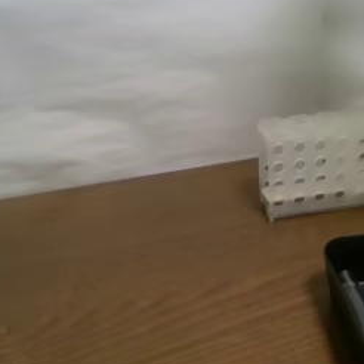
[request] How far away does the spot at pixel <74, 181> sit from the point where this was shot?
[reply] 637 millimeters
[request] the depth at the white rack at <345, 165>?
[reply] 484 millimeters
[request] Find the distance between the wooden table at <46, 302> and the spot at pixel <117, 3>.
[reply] 336 millimeters
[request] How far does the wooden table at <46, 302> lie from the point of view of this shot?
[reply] 422 millimeters
